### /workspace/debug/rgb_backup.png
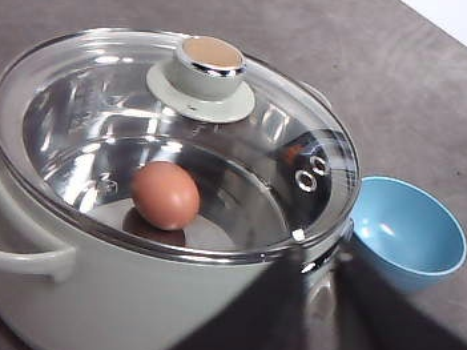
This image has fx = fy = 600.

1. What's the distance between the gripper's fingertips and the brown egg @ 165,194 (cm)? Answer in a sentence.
The brown egg @ 165,194 is 31.4 centimetres away.
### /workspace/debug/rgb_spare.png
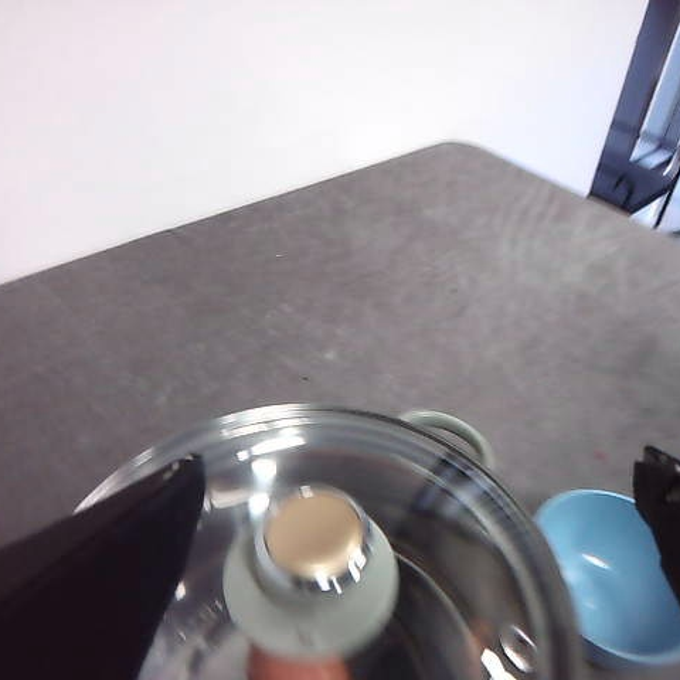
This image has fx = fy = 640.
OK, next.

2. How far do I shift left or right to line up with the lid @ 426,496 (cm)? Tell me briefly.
About 0.3 centimetres to the right, I think.
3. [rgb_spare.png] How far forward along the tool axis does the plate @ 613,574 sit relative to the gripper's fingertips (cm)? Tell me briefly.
About 26.2 centimetres, forward only.
